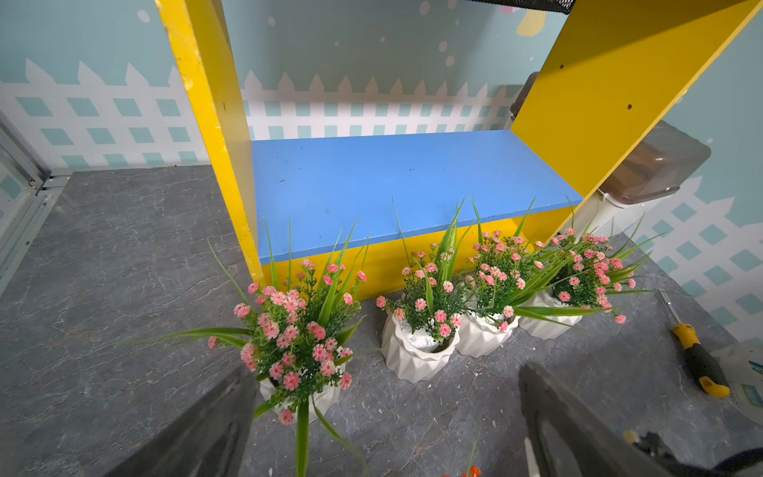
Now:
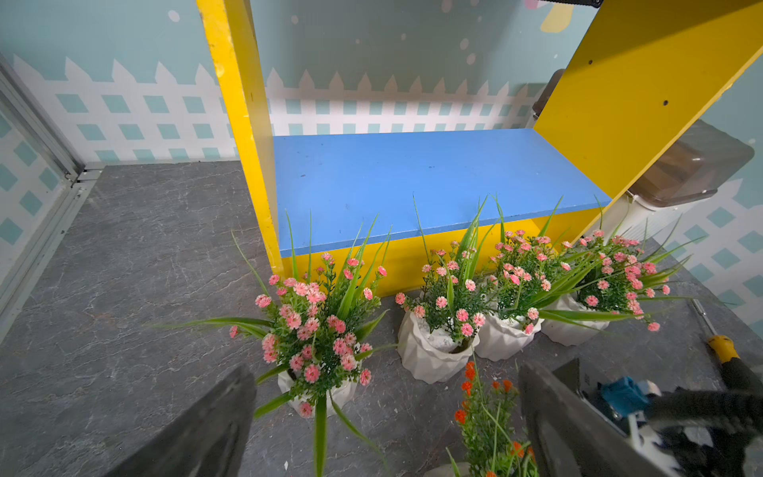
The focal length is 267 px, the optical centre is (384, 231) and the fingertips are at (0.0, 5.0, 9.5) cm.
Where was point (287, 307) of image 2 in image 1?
[266, 316]
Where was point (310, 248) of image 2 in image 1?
[290, 254]
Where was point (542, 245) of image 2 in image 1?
[517, 245]
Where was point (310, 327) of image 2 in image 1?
[289, 335]
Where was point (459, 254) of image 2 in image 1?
[438, 255]
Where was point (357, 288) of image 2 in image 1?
[338, 293]
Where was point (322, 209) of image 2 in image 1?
[301, 215]
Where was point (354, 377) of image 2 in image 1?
[335, 381]
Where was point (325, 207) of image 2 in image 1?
[304, 213]
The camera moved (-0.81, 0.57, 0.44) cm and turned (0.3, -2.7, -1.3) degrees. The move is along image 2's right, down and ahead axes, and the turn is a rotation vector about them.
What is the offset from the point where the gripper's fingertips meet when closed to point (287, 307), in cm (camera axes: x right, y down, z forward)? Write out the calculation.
In image 1: (266, 316)
Lens distortion: small
Without the rotation = (266, 316) rotated by (-0.3, 2.7, 1.3) degrees = (279, 313)
Disparity in x = 279 - 287 = -8 px, too small to triangulate
Estimated depth ~ 20.0 cm
Right of the camera ~ -7.3 cm
Down from the camera ~ 5.4 cm
From the fingertips = (right, down, depth) - fingertips = (-7.3, 5.4, 20.0) - (0.0, 5.0, 9.5) = (-7.3, 0.4, 10.5) cm
Between the fingers? no
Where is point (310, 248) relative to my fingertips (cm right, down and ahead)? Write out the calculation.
In image 1: (290, 254)
Lens distortion: small
Without the rotation = (290, 254) rotated by (-0.3, 2.7, 1.3) degrees = (303, 253)
Disparity in x = 303 - 310 = -7 px, too small to triangulate
Estimated depth ~ 27.4 cm
Right of the camera = (x - centre x) * depth / focal length = (310 - 384) * 27.4 / 267 = -7.6 cm
Down from the camera = (y - centre y) * depth / focal length = (248 - 231) * 27.4 / 267 = 1.7 cm
From the fingertips = (right, down, depth) - fingertips = (-7.6, 1.7, 27.4) - (0.0, 5.0, 9.5) = (-7.6, -3.3, 17.9) cm
Between the fingers? no
